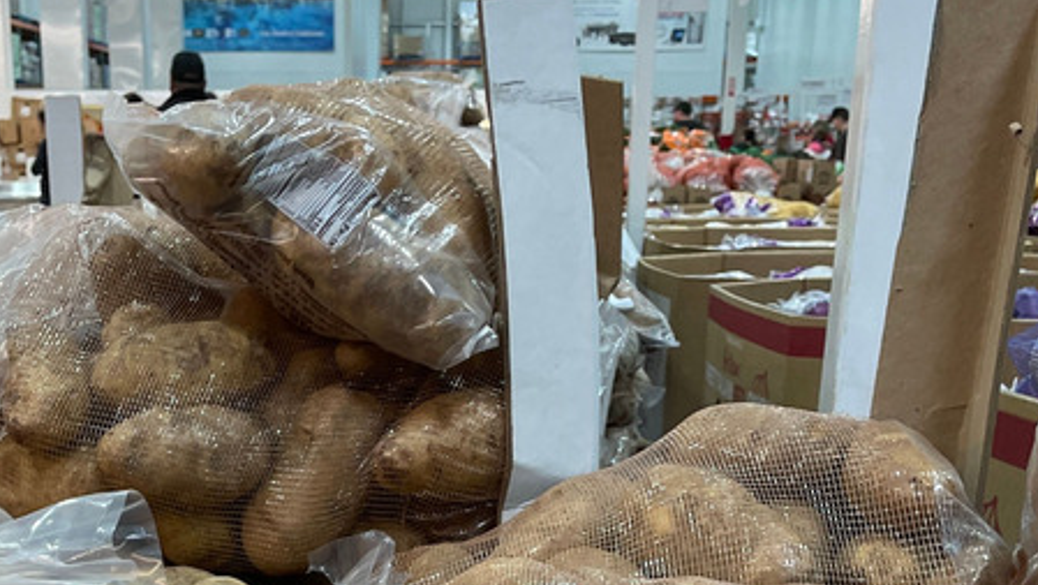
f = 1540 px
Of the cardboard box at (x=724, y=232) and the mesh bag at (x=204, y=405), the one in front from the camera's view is the mesh bag.
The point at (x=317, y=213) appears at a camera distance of 1.099 m.
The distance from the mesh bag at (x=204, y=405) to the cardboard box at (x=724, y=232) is 1.784 m.
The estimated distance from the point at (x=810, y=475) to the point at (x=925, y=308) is 0.157 m.
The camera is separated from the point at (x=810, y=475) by 1.008 m.
